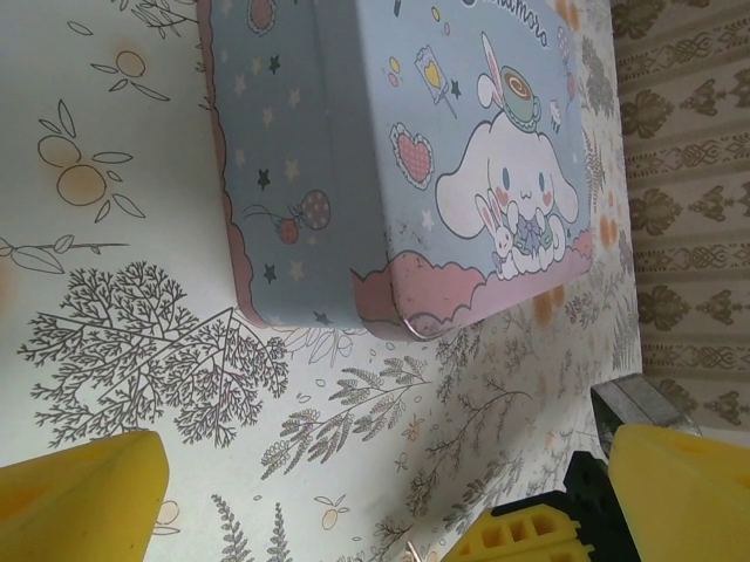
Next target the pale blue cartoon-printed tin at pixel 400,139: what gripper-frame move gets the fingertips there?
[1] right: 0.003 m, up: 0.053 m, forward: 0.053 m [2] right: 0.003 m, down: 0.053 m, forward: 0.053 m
1
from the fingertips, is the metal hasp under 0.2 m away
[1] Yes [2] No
1
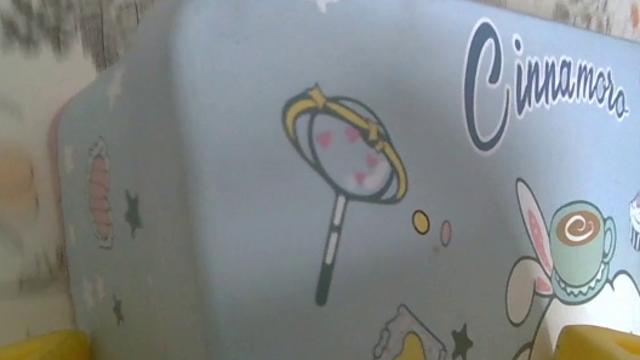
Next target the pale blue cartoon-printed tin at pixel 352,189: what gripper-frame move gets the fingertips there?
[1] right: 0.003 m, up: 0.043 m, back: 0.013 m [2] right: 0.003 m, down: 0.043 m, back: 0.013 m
1
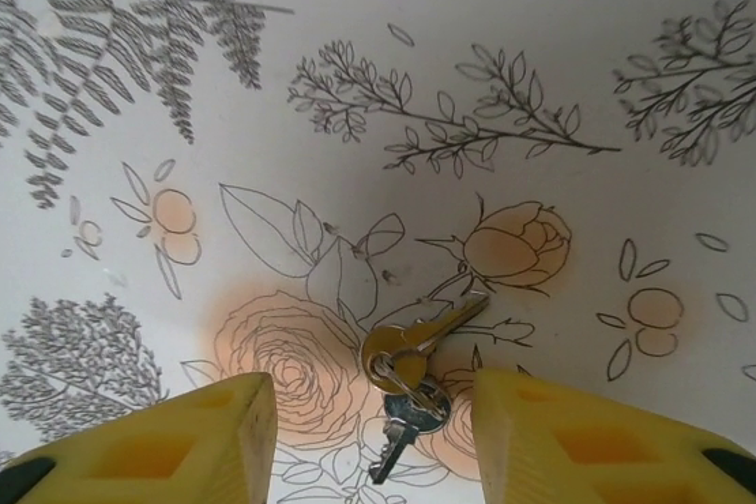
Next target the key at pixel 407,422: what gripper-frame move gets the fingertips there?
Right: 0.007 m, down: 0.018 m, forward: 0.010 m
